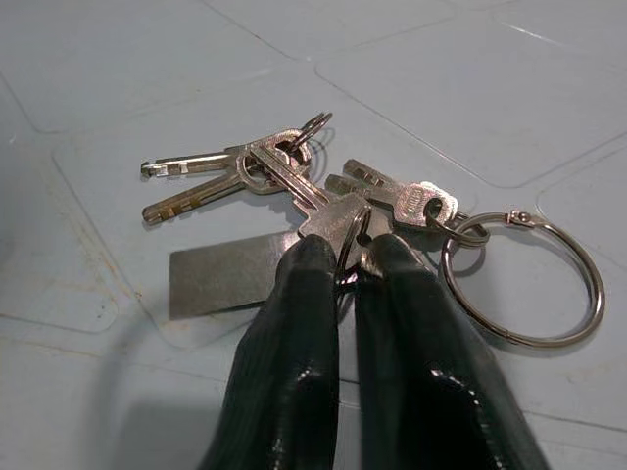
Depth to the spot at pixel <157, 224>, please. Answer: 0.114 m.
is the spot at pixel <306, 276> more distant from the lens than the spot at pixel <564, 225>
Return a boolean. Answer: False
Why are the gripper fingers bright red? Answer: The gripper fingers aren't red; they are black.
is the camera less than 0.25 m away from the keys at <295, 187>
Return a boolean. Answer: True
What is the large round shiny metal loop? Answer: A key ring
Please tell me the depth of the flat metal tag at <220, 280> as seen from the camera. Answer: 0.102 m.
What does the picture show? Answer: A dark two-fingered gripper reaches over a bunch of metal objects on a pale, tile-patterned surface.
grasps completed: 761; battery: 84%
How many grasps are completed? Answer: 761 grasps have been completed.
